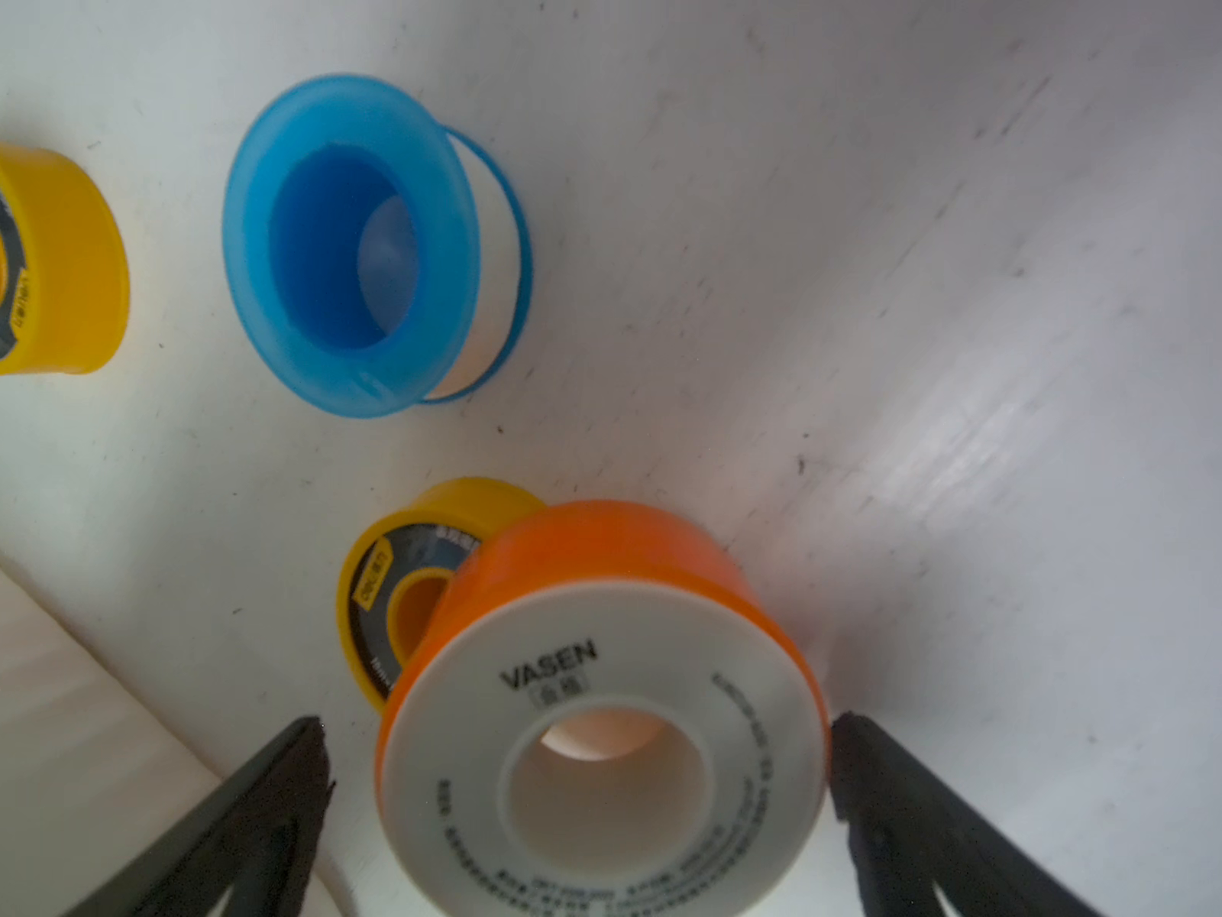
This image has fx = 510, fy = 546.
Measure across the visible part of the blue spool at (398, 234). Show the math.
True span: about 5.6 cm
Opposite edges: (228, 275), (519, 206)
Apparent span = sqrt((519 - 228)^2 + (275 - 206)^2) = 299 px
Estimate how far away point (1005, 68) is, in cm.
7.8
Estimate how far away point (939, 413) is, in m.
0.089
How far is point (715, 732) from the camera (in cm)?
7.6
